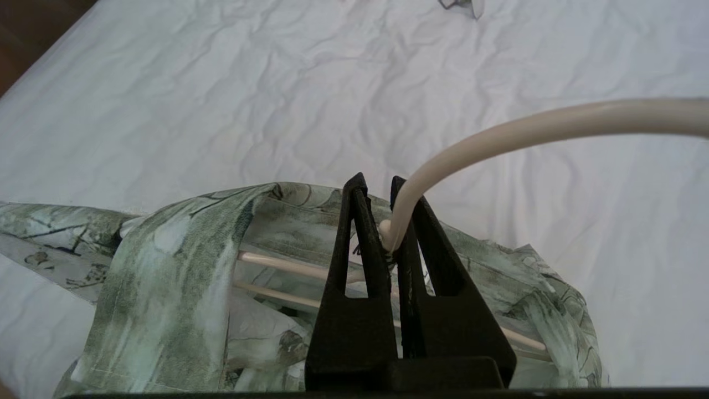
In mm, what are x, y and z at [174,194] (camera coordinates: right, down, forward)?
(-270, -10, 532)

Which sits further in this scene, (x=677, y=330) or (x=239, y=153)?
(x=239, y=153)

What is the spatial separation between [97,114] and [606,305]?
0.796 metres

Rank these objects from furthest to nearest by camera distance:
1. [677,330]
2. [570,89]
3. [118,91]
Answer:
[118,91], [570,89], [677,330]

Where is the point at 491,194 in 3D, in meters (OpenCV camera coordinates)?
(0.186, -0.009, 0.489)

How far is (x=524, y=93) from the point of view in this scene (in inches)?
20.91

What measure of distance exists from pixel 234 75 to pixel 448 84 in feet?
1.153

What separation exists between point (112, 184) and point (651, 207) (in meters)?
0.760

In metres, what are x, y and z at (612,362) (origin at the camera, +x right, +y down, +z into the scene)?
(0.290, 0.182, 0.400)

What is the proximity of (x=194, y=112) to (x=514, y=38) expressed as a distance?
1.729 feet

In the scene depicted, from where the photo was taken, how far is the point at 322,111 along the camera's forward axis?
22.03 inches

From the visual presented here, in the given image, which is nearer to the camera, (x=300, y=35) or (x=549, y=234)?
(x=549, y=234)

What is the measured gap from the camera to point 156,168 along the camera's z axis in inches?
21.58

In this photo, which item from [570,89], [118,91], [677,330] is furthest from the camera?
[118,91]

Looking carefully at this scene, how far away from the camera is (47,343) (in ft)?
1.567

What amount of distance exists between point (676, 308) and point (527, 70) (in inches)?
14.50

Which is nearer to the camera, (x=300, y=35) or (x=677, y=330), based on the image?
(x=677, y=330)

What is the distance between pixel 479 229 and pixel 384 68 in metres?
0.296

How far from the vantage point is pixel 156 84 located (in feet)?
1.982

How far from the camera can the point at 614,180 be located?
1.553 ft

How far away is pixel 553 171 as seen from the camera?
0.488 metres

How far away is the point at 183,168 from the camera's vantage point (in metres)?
0.545

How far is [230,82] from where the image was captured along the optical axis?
59.4 cm
